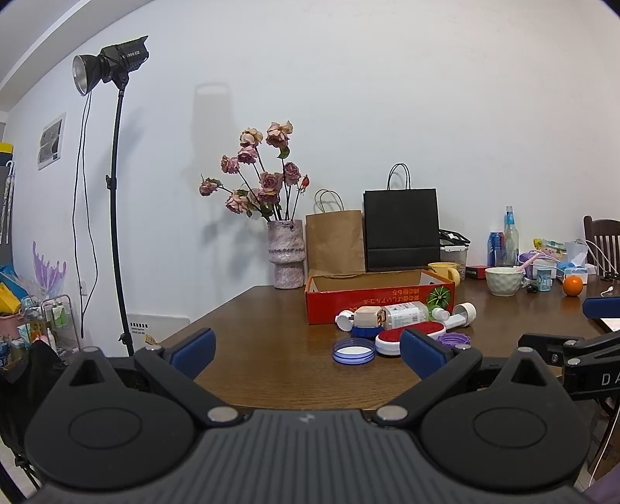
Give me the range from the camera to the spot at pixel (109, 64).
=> 69.2cm.
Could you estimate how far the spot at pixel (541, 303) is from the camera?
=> 53.4cm.
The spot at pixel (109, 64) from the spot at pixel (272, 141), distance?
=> 74.6cm.
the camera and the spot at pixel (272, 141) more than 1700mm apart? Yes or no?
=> No.
